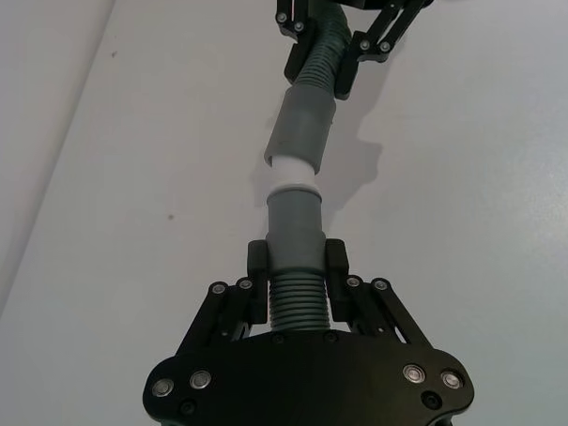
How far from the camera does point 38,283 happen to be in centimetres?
34.9

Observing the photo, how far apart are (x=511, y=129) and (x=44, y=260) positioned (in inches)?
17.79

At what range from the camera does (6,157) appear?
0.444 meters

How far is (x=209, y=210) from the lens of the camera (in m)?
0.337

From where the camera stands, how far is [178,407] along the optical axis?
9.4 cm

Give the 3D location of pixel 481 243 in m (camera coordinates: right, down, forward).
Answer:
(0.147, 0.023, 0.273)

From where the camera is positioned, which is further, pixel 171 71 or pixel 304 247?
pixel 171 71

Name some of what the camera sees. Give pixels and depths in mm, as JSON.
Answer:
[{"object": "table", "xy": [491, 171], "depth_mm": 302}]

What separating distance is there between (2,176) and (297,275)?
0.448 meters

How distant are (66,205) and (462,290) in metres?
0.385

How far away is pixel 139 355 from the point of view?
0.280 metres

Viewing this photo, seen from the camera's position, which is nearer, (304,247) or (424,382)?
(424,382)

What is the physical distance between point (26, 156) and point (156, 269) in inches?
11.39

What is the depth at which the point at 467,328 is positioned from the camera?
244 millimetres

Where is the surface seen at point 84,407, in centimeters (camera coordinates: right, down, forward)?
(-14.9, 14.5, 27.3)

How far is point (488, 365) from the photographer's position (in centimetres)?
23.0

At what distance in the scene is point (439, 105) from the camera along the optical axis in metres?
0.349

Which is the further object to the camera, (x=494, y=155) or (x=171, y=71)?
(x=171, y=71)
